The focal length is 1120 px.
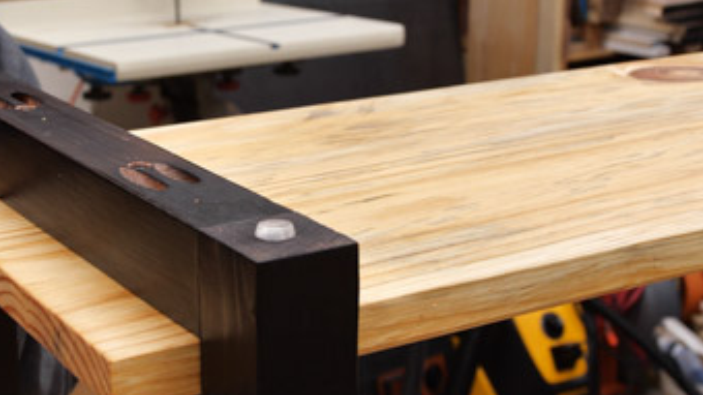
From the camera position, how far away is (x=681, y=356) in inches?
108

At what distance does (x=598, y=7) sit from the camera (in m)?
3.73

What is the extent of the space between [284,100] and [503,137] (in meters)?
2.69

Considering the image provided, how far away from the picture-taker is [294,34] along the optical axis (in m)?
2.64

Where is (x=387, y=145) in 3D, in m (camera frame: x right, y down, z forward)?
(0.02, -0.03, 0.68)

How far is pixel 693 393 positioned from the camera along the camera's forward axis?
203cm

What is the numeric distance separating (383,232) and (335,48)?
2093 millimetres

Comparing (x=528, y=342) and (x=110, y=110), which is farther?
(x=110, y=110)

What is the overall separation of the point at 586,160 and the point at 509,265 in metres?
0.18

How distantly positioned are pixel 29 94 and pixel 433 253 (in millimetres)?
300

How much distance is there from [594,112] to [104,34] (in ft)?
6.73

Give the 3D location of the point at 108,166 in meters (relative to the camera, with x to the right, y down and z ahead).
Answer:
(-0.12, -0.01, 0.53)

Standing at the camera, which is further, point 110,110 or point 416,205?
point 110,110

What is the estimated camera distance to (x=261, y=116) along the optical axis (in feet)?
2.43

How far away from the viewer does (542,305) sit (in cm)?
50

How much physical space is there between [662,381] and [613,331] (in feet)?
0.79

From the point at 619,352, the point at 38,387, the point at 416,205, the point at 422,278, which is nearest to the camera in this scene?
the point at 422,278

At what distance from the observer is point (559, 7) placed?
12.0 ft

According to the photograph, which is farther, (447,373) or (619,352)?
(619,352)

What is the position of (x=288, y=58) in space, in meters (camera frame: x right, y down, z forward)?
(-0.14, -0.31, 2.51)

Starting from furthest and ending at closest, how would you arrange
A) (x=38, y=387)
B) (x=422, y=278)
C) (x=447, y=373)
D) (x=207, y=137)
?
(x=447, y=373)
(x=38, y=387)
(x=207, y=137)
(x=422, y=278)

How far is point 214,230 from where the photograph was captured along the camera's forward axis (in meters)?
0.44

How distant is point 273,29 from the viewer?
8.89ft
